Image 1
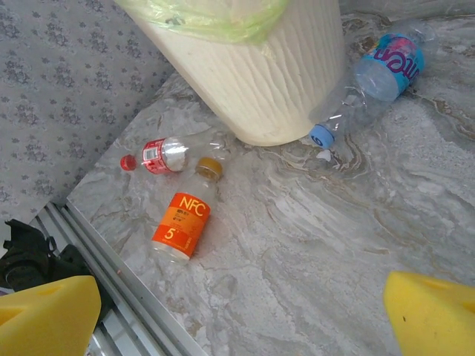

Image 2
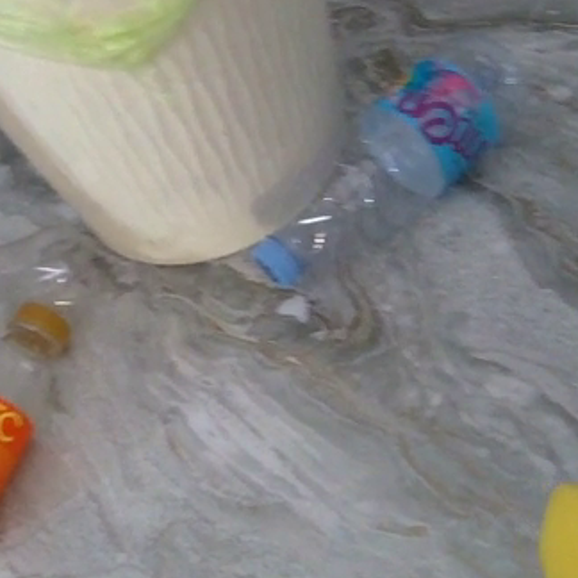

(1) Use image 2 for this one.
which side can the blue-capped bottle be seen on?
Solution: Right.
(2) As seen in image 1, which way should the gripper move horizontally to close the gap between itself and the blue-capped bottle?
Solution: Right.
